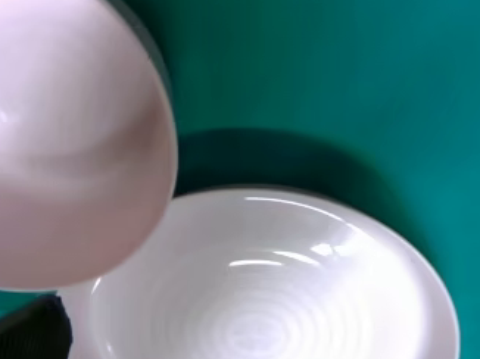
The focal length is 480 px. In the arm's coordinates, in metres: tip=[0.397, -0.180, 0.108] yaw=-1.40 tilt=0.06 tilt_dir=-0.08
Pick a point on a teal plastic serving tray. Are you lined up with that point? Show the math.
Teal plastic serving tray: pixel (351, 6)
Where the gripper would land: (277, 131)
Gap right in the picture ≈ 0.027 m
Gap up in the picture ≈ 0.050 m
Picture right, in the arm's axes = (cos(yaw), sin(yaw)) = (cos(-1.40), sin(-1.40)) = (0.170, -0.985)
Picture up, in the arm's axes = (-sin(yaw), cos(yaw)) = (0.985, 0.170)
Move = gap right · picture right + gap up · picture up = 0.027 · (0.170, -0.985) + 0.050 · (0.985, 0.170) = (0.054, -0.018) m
Target = tip + move = (0.397, -0.180) + (0.054, -0.018) = (0.451, -0.198) m
Length of the move = √(0.054² + (-0.018)²) = 0.057 m
Lined up (within 0.02 m)? 0.057 ≥ 0.02, so no
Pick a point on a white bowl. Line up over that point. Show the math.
White bowl: pixel (273, 312)
Where the gripper would land: (277, 131)
Gap right in the picture ≈ -0.002 m
Gap up in the picture ≈ -0.092 m
Picture right, in the arm's axes = (cos(yaw), sin(yaw)) = (cos(-1.40), sin(-1.40)) = (0.170, -0.985)
Picture up, in the arm's axes = (-sin(yaw), cos(yaw)) = (0.985, 0.170)
Move = gap right · picture right + gap up · picture up = -0.002 · (0.170, -0.985) + (-0.092) · (0.985, 0.170) = (-0.091, -0.014) m
Target = tip + move = (0.397, -0.180) + (-0.091, -0.014) = (0.306, -0.194) m
Length of the move = √((-0.091)² + (-0.014)²) = 0.092 m
Lined up already (within 0.02 m)? 0.092 ≥ 0.02, so no
